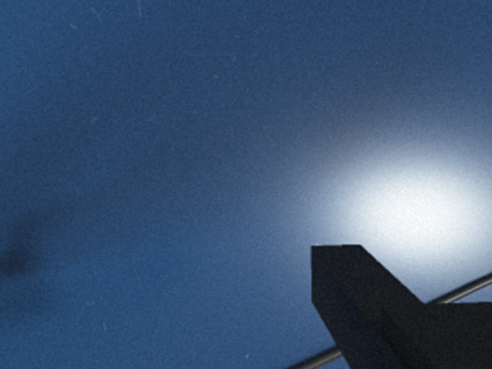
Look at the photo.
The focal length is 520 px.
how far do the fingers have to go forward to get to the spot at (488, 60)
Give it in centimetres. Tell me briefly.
Approx. 12.5 cm.

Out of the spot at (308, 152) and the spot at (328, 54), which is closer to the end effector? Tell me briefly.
The spot at (308, 152) sits closer.

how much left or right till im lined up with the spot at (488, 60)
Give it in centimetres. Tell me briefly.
16.4 cm to the right, approximately.

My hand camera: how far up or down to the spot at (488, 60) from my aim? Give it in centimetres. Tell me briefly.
6.2 cm up in the wrist view.

